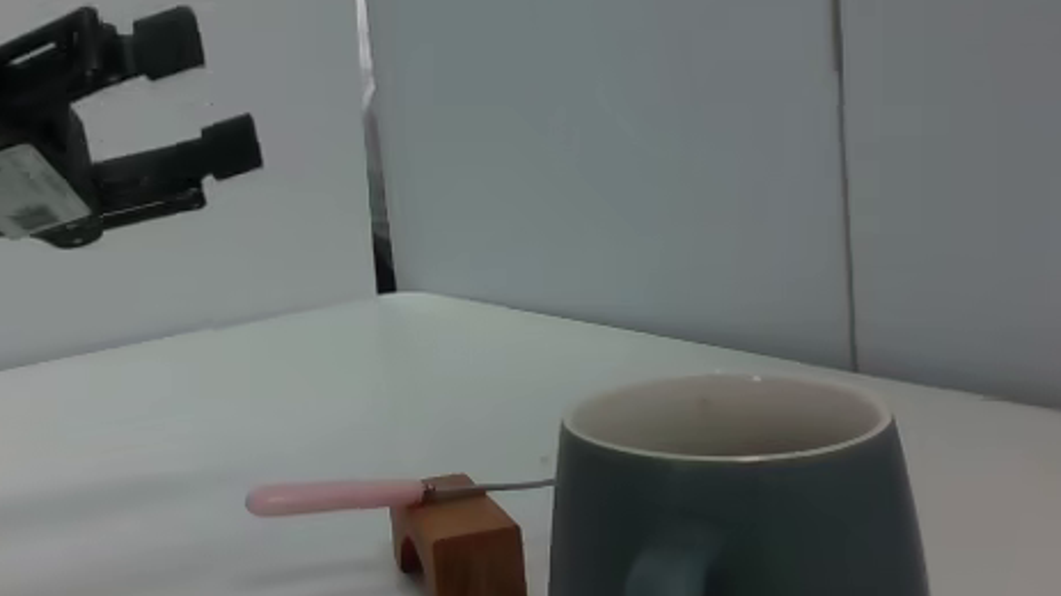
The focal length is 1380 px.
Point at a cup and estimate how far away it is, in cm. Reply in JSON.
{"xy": [739, 592], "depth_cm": 29.9}
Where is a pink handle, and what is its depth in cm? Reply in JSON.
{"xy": [280, 500], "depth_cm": 46.0}
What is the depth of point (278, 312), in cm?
102.1
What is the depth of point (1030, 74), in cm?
60.2
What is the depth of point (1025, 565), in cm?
45.4
